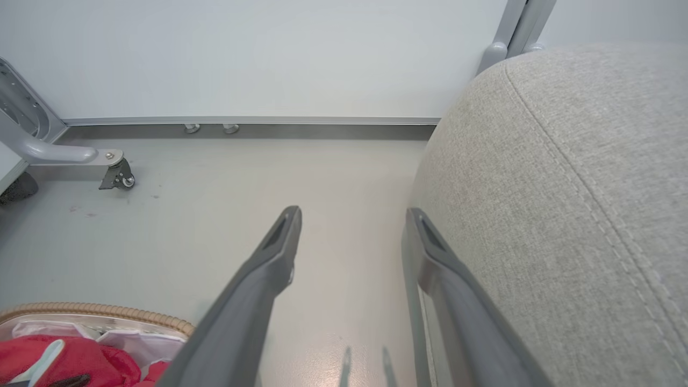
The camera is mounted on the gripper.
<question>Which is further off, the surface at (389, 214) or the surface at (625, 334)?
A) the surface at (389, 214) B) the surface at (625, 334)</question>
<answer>A) the surface at (389, 214)</answer>
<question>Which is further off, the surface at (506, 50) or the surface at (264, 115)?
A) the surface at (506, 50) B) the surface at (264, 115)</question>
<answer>B) the surface at (264, 115)</answer>
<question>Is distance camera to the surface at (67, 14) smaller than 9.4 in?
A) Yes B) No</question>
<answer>B) No</answer>
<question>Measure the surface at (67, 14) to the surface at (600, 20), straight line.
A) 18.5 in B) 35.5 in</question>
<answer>B) 35.5 in</answer>
